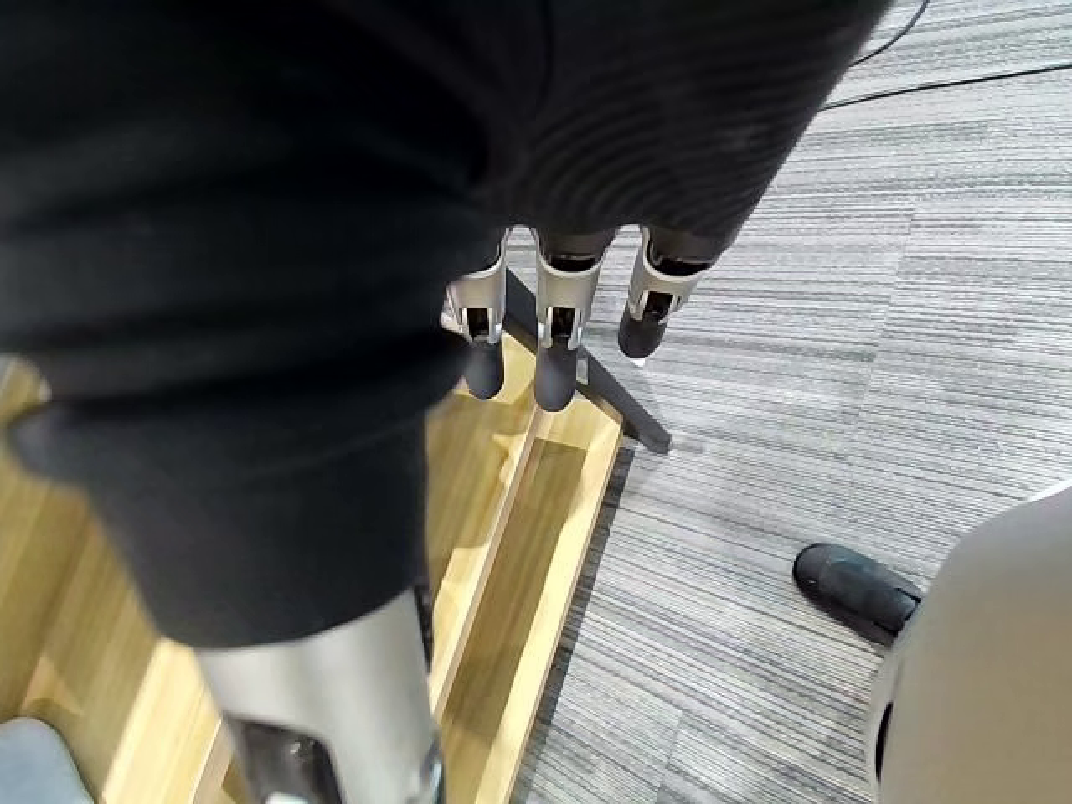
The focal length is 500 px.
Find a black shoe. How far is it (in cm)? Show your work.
Pixel: (861, 593)
Edge pixels: (834, 616), (871, 560)
Span in the image = √((871 − 834)² + (616 − 560)²) = 67 px
Actual span ≈ 6.4 cm
Distance = focal length × actual span / span in the image = 500 × 6.4 / 67 = 47.8 cm
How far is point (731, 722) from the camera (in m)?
0.515
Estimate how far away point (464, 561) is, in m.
0.409
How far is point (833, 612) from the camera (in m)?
0.486
